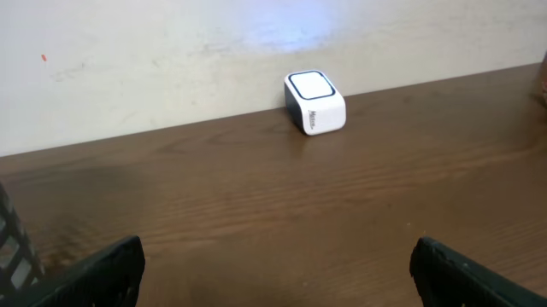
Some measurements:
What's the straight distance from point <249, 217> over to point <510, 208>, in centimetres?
Roughly 31.7 centimetres in a straight line.
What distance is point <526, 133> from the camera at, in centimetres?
48.0 centimetres or so.
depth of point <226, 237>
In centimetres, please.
I'd estimate 32.1 centimetres.
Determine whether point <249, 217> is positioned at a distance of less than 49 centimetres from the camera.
Yes
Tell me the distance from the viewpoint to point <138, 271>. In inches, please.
Its depth is about 3.7 inches.
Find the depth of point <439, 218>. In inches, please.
Somewhere near 12.8 inches.
